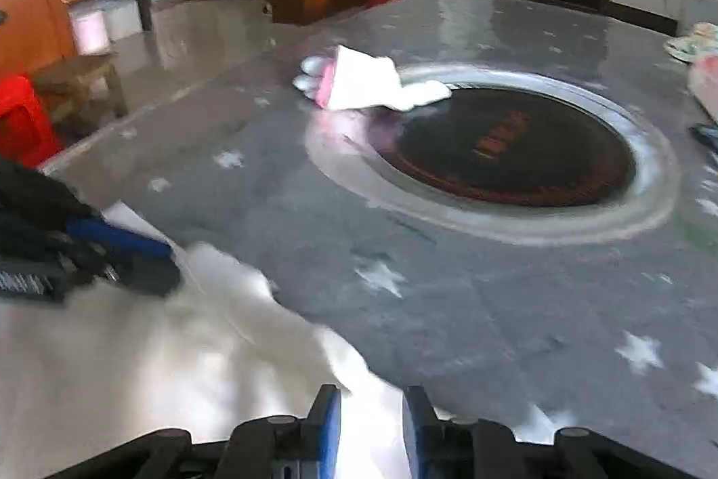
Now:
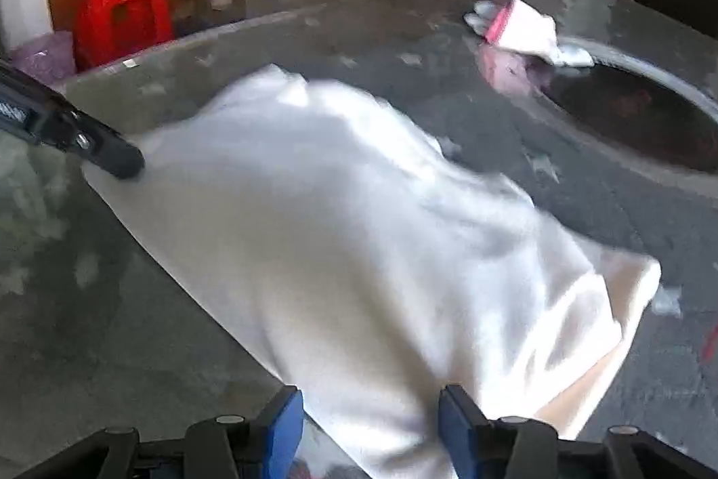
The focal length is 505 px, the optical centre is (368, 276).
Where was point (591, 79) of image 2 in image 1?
[450, 115]
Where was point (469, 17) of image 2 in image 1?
[298, 81]
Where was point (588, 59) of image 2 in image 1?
[444, 90]
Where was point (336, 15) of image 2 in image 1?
[157, 119]
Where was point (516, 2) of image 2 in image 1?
[341, 52]
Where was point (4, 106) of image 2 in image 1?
moved
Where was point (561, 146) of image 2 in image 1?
[404, 236]
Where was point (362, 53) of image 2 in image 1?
[177, 168]
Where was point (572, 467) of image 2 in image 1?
on the gripper
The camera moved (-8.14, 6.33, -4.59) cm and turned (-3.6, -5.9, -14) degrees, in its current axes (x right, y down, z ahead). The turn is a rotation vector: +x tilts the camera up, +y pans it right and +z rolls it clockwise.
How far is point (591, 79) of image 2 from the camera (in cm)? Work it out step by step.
Same point in image 1: (450, 115)
Lens distortion: too large to triangulate
Estimated depth ≈ 45.7 cm
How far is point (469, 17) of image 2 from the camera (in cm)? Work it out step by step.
Same point in image 1: (298, 81)
Lens distortion: too large to triangulate
Estimated depth ≈ 50.0 cm
